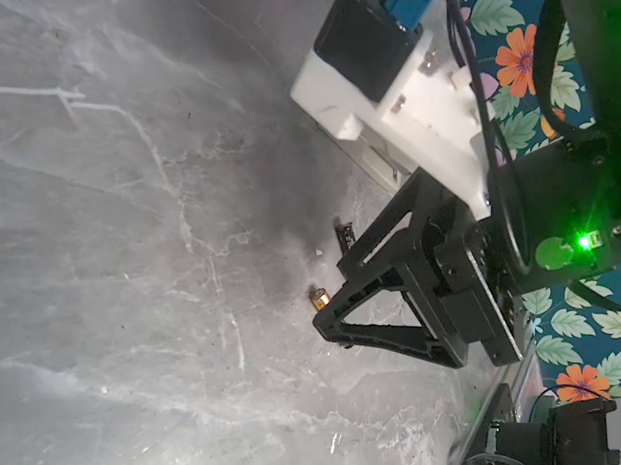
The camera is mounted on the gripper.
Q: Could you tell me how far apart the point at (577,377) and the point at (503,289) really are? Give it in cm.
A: My estimate is 65.4 centimetres.
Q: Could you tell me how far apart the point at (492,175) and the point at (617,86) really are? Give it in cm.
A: My estimate is 5.9 centimetres.
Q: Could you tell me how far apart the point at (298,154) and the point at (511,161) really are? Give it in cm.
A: My estimate is 14.6 centimetres.
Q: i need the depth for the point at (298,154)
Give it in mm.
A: Roughly 305 millimetres from the viewpoint.
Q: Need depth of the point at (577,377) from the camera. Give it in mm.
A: Roughly 690 millimetres.
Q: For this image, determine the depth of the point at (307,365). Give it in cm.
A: 27.4 centimetres, roughly.
